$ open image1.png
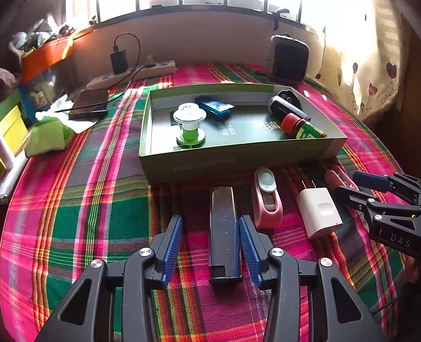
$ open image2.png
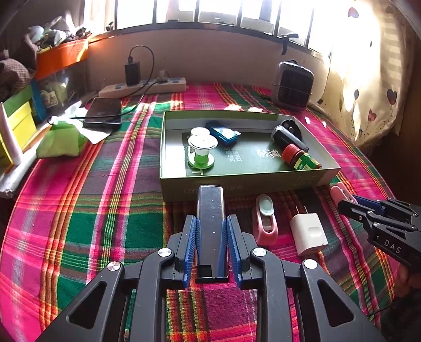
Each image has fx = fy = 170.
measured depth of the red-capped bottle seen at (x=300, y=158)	20 centimetres
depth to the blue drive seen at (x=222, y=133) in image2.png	25 centimetres
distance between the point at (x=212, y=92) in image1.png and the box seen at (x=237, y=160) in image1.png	14 centimetres
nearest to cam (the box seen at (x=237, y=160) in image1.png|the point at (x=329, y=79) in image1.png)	the box seen at (x=237, y=160) in image1.png
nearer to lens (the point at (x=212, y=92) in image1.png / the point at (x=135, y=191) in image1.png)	the point at (x=135, y=191) in image1.png
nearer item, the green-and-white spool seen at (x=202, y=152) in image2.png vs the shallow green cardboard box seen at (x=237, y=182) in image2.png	the shallow green cardboard box
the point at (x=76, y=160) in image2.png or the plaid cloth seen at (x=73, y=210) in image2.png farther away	the point at (x=76, y=160) in image2.png
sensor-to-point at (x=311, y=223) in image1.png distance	11 centimetres
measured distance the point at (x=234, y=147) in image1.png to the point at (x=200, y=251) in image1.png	8 centimetres
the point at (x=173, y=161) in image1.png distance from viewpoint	13 centimetres
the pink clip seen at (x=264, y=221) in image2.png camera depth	14 centimetres
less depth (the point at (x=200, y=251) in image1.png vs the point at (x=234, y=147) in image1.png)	the point at (x=200, y=251) in image1.png
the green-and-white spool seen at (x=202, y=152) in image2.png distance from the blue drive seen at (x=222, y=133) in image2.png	7 centimetres
